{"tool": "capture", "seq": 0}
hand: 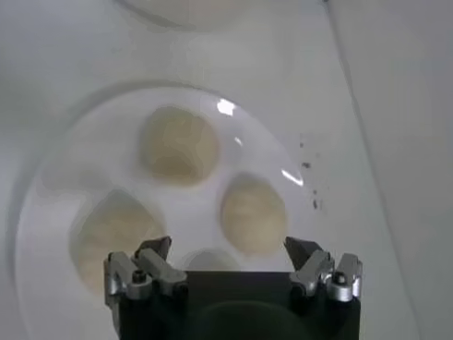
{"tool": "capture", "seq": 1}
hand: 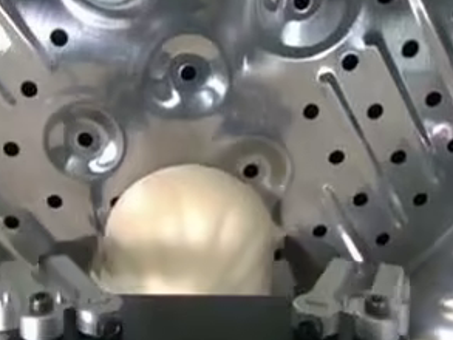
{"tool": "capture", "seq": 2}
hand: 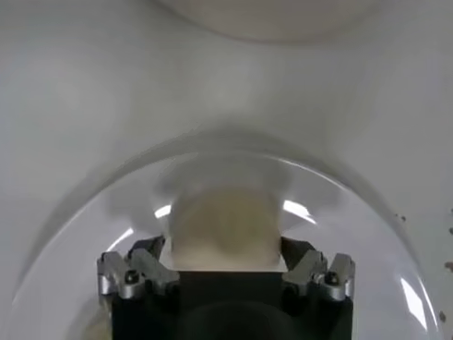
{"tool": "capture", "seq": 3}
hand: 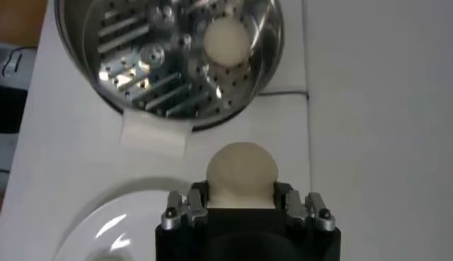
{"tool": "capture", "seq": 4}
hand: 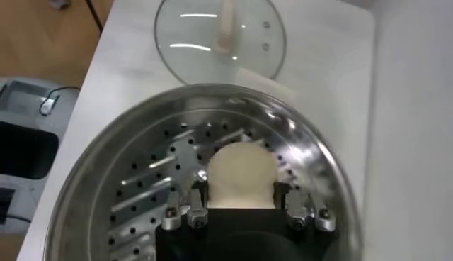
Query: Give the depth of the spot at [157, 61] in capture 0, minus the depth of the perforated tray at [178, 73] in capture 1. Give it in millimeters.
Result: 132 mm.
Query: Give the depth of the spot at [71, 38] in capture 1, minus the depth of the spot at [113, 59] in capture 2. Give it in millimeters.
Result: -57 mm.
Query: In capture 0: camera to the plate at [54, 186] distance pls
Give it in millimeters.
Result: 251 mm.
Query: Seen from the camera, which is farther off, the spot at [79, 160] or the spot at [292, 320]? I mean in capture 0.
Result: The spot at [79, 160].
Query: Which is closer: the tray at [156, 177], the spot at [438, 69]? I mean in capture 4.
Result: The tray at [156, 177].
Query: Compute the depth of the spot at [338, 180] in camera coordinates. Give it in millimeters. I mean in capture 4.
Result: 242 mm.
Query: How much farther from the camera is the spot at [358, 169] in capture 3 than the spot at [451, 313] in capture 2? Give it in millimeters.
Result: 314 mm.
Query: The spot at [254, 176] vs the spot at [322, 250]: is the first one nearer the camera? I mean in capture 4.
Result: No.
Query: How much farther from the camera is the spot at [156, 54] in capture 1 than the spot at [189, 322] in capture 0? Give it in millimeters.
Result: 67 mm.
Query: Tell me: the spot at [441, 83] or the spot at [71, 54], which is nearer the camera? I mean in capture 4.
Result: The spot at [441, 83].
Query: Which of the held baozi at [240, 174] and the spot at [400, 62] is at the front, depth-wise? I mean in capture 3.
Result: The held baozi at [240, 174].
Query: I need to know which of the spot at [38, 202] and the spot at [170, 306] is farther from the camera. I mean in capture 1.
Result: The spot at [38, 202].
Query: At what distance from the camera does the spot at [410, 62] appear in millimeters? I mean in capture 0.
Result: 456 mm.
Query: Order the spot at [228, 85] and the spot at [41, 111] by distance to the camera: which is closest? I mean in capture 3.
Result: The spot at [228, 85].
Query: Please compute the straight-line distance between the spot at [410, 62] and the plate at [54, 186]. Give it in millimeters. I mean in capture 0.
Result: 498 mm.
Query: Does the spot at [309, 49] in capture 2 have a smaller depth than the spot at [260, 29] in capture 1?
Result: No.
